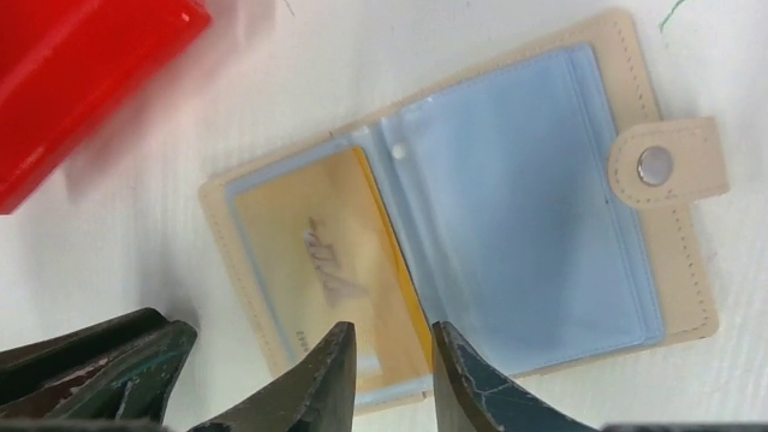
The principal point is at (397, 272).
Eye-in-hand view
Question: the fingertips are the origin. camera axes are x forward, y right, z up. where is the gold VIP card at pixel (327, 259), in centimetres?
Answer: (4.4, -2.4, 2.2)

